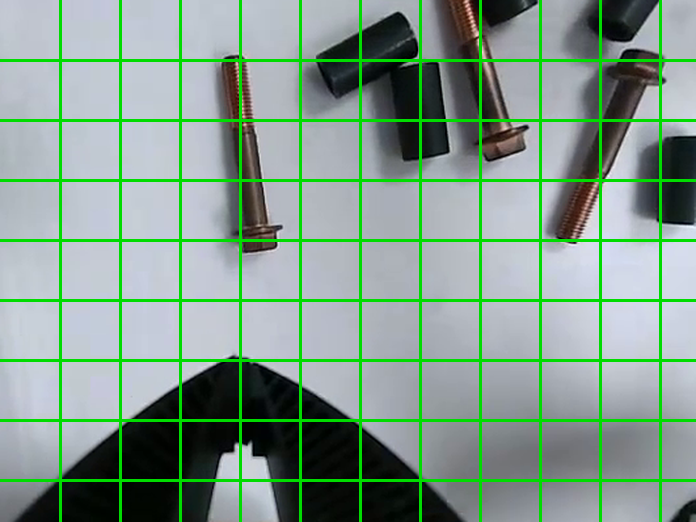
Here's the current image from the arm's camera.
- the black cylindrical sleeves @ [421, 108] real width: 1.7 centimetres
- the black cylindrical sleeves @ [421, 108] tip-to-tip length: 3.4 centimetres
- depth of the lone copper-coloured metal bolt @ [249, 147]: 22.9 centimetres
